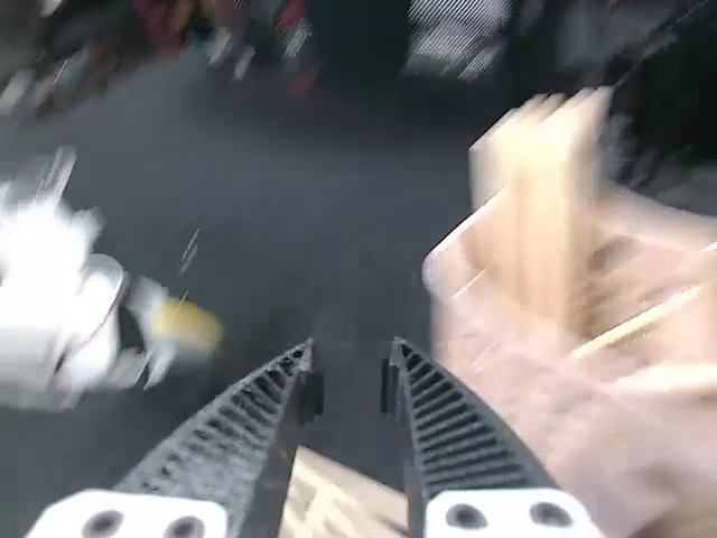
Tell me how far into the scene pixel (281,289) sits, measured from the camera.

37.2 centimeters

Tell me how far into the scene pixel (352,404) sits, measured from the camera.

30.8 centimeters

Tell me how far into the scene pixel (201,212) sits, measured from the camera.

43.2 centimeters

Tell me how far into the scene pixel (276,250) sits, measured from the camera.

39.8 centimeters

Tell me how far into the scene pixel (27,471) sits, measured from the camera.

30.1 centimeters

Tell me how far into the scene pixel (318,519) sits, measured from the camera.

26.6 centimeters

